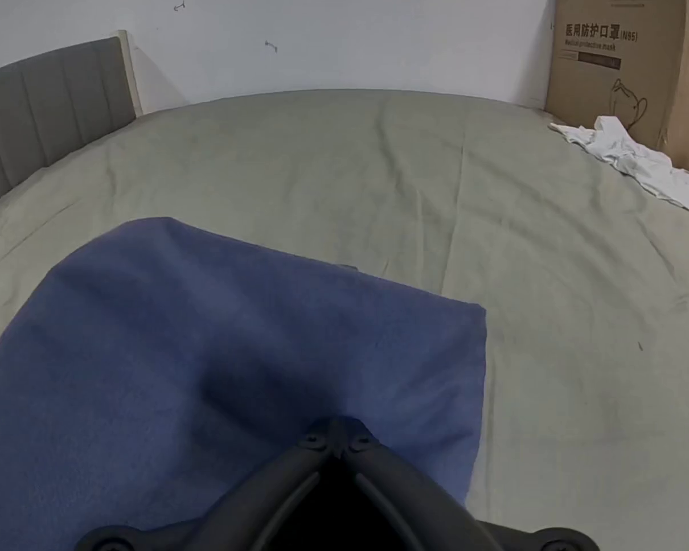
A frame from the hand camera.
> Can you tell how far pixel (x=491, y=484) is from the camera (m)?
0.098 m
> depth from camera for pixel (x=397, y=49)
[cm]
86.7 cm
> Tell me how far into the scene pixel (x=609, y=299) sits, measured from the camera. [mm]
172 mm
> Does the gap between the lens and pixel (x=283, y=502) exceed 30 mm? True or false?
True
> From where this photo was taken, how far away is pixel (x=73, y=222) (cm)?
28.2 cm
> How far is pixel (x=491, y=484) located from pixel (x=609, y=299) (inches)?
6.2 in
